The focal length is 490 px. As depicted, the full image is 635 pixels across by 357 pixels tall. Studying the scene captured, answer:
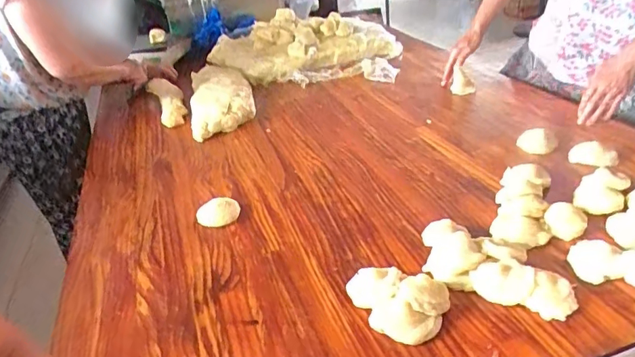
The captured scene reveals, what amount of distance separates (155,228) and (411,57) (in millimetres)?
1050

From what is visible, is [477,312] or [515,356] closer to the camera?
[515,356]

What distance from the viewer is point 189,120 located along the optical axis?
4.667 feet

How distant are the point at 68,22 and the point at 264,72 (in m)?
0.575

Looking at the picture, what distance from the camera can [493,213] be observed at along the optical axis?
89.1 centimetres

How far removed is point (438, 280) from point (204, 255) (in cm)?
41.4

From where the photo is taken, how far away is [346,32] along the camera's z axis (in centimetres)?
167.5

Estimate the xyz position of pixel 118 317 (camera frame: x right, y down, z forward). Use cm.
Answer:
(-31.2, 21.9, 77.3)

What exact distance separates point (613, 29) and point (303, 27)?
0.946 metres

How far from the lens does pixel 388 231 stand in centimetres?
89.2

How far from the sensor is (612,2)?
1.259 meters

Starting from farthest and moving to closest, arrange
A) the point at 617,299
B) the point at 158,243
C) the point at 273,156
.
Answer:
1. the point at 273,156
2. the point at 158,243
3. the point at 617,299

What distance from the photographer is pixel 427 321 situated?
671mm

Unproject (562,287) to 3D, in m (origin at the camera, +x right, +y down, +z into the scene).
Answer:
(0.346, 0.154, 0.693)

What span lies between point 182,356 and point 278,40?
1.268m

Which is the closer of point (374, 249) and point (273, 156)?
point (374, 249)

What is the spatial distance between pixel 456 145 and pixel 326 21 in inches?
32.02

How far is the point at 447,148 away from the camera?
3.697 ft

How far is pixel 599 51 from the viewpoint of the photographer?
1.284 meters

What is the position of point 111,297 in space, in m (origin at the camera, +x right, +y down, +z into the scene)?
(-0.342, 0.197, 0.816)

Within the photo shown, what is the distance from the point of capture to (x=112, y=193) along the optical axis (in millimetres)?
1116

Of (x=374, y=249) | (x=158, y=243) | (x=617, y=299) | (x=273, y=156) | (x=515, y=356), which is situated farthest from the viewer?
(x=273, y=156)

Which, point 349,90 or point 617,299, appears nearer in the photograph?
point 617,299
